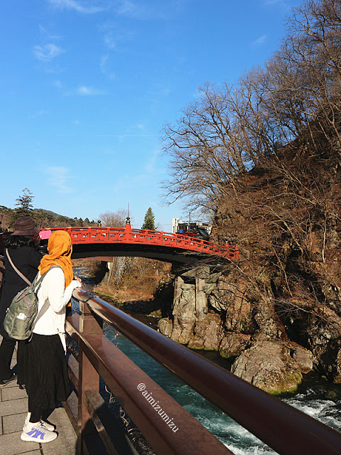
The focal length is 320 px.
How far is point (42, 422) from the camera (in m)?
2.826
